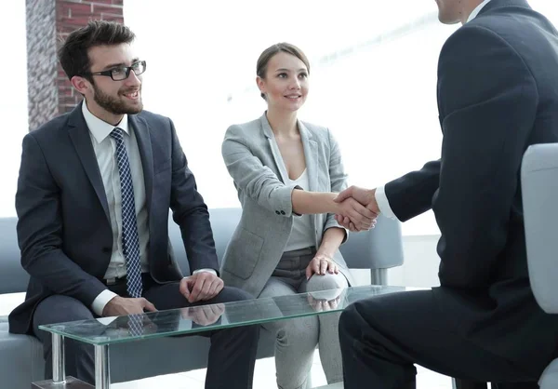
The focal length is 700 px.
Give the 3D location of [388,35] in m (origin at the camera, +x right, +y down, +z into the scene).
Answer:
(0.69, -1.00, 4.41)

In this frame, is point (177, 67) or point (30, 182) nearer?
point (30, 182)

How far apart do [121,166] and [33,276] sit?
0.47 m

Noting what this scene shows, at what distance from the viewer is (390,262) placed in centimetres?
315

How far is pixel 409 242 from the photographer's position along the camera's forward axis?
4488mm

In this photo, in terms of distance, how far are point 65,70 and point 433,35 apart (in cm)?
230

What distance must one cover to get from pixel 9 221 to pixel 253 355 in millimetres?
1199

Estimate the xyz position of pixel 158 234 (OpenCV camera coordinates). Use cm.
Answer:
(-41, 14, 241)

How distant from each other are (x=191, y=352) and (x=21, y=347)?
533 mm

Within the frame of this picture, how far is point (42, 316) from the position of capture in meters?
2.17

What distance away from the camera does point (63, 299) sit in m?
2.21

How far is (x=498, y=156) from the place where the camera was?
129 centimetres

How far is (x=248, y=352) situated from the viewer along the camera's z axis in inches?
83.6

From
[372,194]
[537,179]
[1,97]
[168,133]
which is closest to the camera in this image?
[537,179]

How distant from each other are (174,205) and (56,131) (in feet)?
1.63

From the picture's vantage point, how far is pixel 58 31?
156 inches

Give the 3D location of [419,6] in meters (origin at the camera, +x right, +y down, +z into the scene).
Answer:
(0.84, -1.12, 4.17)

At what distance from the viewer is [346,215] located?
7.68 feet

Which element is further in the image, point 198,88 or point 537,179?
point 198,88

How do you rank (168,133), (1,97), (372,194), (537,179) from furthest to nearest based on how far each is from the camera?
(1,97) > (168,133) > (372,194) > (537,179)

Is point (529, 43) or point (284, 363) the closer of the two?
point (529, 43)

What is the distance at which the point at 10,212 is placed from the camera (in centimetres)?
598

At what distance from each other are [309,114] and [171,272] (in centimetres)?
295
